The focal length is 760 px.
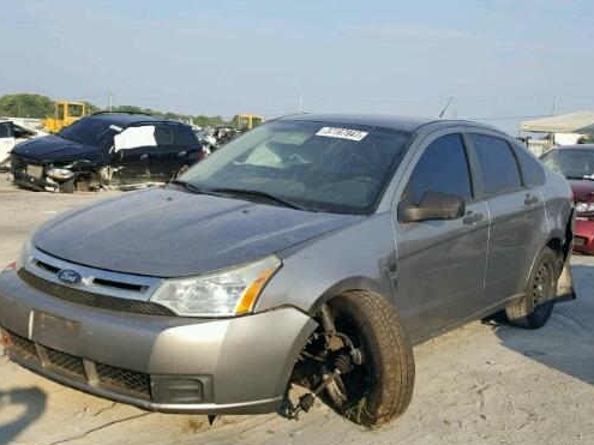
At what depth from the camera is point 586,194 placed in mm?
10258

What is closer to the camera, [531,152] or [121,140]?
[531,152]

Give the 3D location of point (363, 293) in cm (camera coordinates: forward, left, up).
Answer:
(392, -34, -37)

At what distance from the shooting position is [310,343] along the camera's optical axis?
12.8 feet

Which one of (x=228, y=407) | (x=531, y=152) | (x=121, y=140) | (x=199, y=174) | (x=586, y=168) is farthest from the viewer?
(x=121, y=140)

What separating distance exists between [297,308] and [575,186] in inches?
317

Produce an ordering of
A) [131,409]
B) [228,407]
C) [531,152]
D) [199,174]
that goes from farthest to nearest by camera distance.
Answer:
[531,152] → [199,174] → [131,409] → [228,407]

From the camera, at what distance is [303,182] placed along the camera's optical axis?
453 centimetres

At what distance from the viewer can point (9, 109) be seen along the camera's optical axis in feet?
198

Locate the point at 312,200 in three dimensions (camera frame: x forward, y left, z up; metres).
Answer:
(4.34, -0.09, 0.12)

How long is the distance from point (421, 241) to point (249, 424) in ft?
4.69

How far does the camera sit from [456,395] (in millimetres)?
4541

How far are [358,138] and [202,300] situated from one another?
1884 millimetres

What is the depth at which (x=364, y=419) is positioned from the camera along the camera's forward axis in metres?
3.94

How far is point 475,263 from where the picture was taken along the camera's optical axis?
496cm

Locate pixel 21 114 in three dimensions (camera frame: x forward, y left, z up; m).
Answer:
(58.29, 20.77, 8.12)

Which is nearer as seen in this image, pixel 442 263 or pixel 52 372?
pixel 52 372

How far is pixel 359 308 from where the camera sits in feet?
12.6

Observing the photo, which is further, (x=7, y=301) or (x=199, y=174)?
(x=199, y=174)

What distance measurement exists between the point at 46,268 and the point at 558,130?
28795 mm

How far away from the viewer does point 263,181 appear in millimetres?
4638

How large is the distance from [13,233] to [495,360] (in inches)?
284

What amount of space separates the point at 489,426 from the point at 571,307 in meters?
3.36
